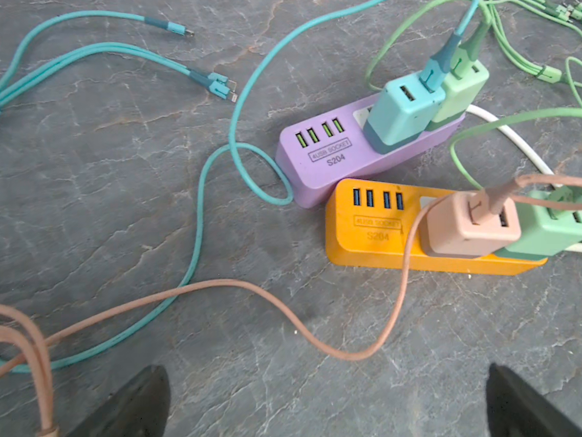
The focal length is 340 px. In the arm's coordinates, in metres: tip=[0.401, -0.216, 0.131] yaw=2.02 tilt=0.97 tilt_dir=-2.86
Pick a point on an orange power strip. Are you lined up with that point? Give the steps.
Orange power strip: at (376, 238)
Going straight down, the gripper lands at: (273, 379)
Gap right in the picture: about 0.058 m
Gap up in the picture: about 0.076 m
Picture right, in the arm's axes = (cos(yaw), sin(yaw)) = (cos(2.02), sin(2.02)) = (-0.434, 0.901)
Picture up, in the arm's axes = (-sin(yaw), cos(yaw)) = (-0.901, -0.434)
Move = gap right * picture right + gap up * picture up = 0.058 * (-0.434, 0.901) + 0.076 * (-0.901, -0.434) = (-0.094, 0.019) m
New position = tip + move = (0.401, -0.216) + (-0.094, 0.019) = (0.307, -0.197) m
Length of the move = sqrt((-0.094)^2 + 0.019^2) = 0.096 m
Lined up (within 0.02 m)? 0.096 >= 0.02, so no
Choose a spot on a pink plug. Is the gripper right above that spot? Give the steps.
Pink plug: at (470, 225)
Going straight down, the gripper lands at: (273, 379)
Gap right in the picture: about 0.095 m
Gap up in the picture: about 0.070 m
Picture right, in the arm's axes = (cos(yaw), sin(yaw)) = (cos(2.02), sin(2.02)) = (-0.434, 0.901)
Picture up, in the arm's axes = (-sin(yaw), cos(yaw)) = (-0.901, -0.434)
Move = gap right * picture right + gap up * picture up = 0.095 * (-0.434, 0.901) + 0.070 * (-0.901, -0.434) = (-0.104, 0.055) m
New position = tip + move = (0.401, -0.216) + (-0.104, 0.055) = (0.297, -0.161) m
Length of the move = sqrt((-0.104)^2 + 0.055^2) = 0.118 m
Lined up (within 0.02 m)? 0.118 >= 0.02, so no
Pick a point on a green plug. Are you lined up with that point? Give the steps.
Green plug: at (546, 233)
Going straight down, the gripper lands at: (273, 379)
Gap right in the picture: about 0.147 m
Gap up in the picture: about 0.070 m
Picture right, in the arm's axes = (cos(yaw), sin(yaw)) = (cos(2.02), sin(2.02)) = (-0.434, 0.901)
Picture up, in the arm's axes = (-sin(yaw), cos(yaw)) = (-0.901, -0.434)
Move = gap right * picture right + gap up * picture up = 0.147 * (-0.434, 0.901) + 0.070 * (-0.901, -0.434) = (-0.127, 0.102) m
New position = tip + move = (0.401, -0.216) + (-0.127, 0.102) = (0.274, -0.114) m
Length of the move = sqrt((-0.127)^2 + 0.102^2) = 0.163 m
Lined up (within 0.02 m)? 0.163 >= 0.02, so no
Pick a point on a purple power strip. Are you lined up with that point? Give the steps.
Purple power strip: at (339, 159)
Going straight down, the gripper lands at: (273, 379)
Gap right in the picture: about 0.033 m
Gap up in the picture: about 0.127 m
Picture right, in the arm's axes = (cos(yaw), sin(yaw)) = (cos(2.02), sin(2.02)) = (-0.434, 0.901)
Picture up, in the arm's axes = (-sin(yaw), cos(yaw)) = (-0.901, -0.434)
Move = gap right * picture right + gap up * picture up = 0.033 * (-0.434, 0.901) + 0.127 * (-0.901, -0.434) = (-0.129, -0.025) m
New position = tip + move = (0.401, -0.216) + (-0.129, -0.025) = (0.272, -0.241) m
Length of the move = sqrt((-0.129)^2 + (-0.025)^2) = 0.131 m
Lined up (within 0.02 m)? 0.131 >= 0.02, so no
